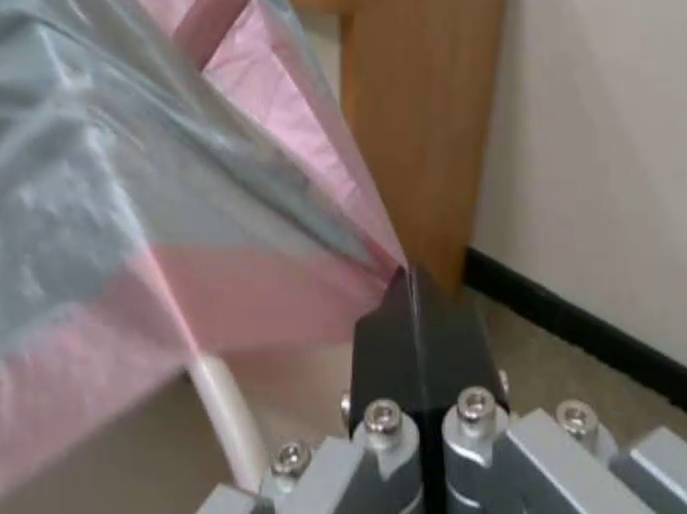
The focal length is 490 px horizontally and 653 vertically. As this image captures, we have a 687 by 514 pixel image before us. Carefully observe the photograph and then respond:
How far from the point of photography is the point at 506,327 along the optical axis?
2.446 feet

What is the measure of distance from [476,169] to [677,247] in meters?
0.267

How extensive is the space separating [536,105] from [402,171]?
9.88 inches

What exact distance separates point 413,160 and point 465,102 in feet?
0.413

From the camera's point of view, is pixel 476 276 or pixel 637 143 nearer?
pixel 637 143

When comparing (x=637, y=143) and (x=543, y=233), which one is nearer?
(x=637, y=143)

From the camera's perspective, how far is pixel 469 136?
2.012 feet

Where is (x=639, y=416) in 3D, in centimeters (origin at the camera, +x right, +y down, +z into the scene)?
(41.3, 16.8, 64.8)

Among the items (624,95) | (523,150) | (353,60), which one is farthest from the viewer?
(523,150)

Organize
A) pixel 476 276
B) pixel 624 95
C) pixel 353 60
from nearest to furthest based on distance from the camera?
pixel 353 60, pixel 624 95, pixel 476 276

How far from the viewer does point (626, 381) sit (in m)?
0.682

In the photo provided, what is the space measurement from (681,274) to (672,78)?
0.648 ft

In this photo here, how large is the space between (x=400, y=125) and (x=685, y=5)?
321 mm

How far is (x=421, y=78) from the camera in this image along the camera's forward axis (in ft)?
1.467

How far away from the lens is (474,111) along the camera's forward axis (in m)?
0.600

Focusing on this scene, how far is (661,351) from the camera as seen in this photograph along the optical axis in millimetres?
641

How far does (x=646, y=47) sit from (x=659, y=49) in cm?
1.3

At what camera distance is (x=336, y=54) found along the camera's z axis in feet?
1.128

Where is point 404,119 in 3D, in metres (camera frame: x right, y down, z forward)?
(0.057, -0.096, 0.444)

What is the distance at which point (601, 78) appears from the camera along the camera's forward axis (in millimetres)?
544

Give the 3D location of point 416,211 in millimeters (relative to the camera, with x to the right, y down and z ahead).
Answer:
(82, -39, 538)

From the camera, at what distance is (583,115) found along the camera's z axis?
576 mm
